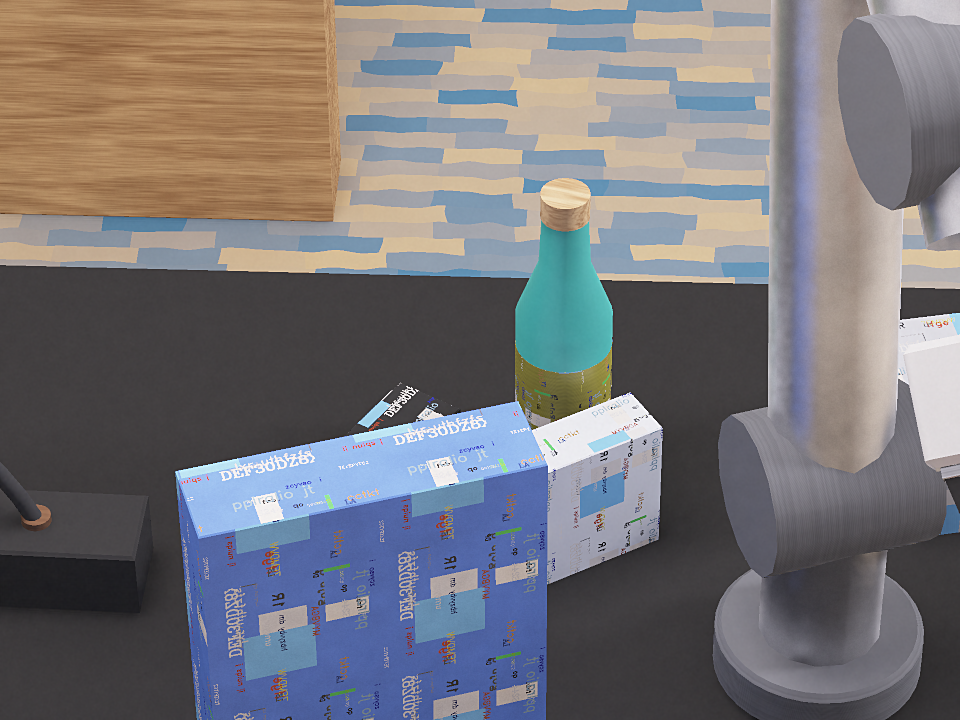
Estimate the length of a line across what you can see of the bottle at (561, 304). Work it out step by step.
Physical span ~ 5.7 cm
Edge pixels: (517, 304), (610, 304)
Apparent span = 610 - 517 = 93 px
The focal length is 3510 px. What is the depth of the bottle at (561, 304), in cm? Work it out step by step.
Distance = focal length * physical span / apparent span = 3510 * 5.7 / 93 = 215.1 cm
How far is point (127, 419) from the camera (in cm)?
229.1
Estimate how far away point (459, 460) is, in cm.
181.8
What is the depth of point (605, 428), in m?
2.138
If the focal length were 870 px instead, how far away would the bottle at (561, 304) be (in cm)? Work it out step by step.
Distance = focal length * physical span / apparent span = 870 * 5.7 / 93 = 53.3 cm
